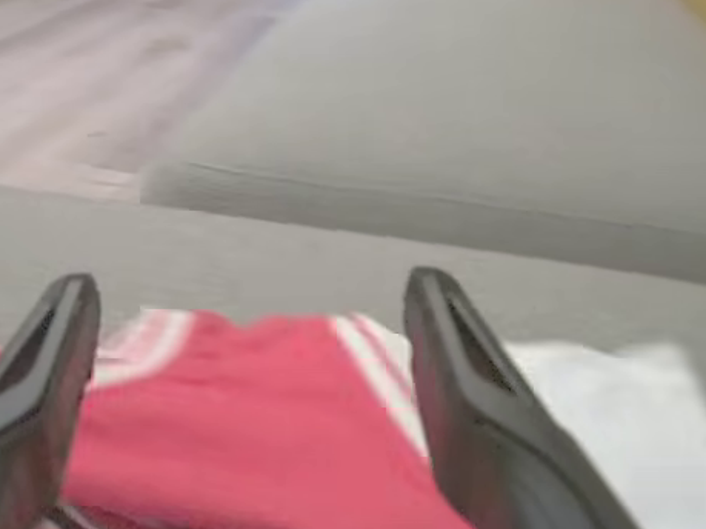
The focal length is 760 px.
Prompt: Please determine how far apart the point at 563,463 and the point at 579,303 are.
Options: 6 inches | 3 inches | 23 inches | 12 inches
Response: 12 inches

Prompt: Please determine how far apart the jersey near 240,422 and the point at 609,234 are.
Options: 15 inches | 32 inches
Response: 15 inches

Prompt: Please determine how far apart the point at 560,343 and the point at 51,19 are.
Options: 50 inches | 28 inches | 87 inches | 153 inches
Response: 87 inches

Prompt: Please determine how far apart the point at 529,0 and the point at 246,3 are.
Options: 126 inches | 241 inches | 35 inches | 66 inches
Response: 66 inches

